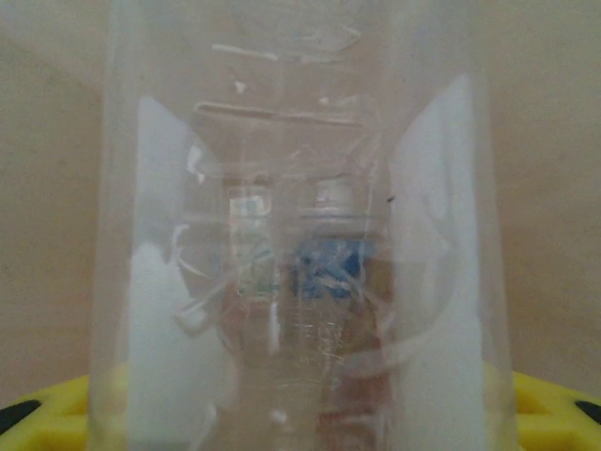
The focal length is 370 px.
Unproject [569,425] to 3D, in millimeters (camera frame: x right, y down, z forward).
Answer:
(41, 31, 56)

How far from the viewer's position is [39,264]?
0.471 feet

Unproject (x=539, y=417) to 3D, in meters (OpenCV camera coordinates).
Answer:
(0.038, 0.031, 0.058)

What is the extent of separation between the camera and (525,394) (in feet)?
0.214

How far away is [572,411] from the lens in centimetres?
6.1

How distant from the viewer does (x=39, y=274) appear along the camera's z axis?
0.474ft

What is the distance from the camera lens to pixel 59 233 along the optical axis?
0.146 meters

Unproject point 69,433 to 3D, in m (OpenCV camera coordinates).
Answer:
(-0.035, 0.032, 0.055)

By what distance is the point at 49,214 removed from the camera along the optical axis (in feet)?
0.463

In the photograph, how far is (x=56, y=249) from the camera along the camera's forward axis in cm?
14.7

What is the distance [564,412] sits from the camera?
6.0 cm

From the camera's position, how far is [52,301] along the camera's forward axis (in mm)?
148
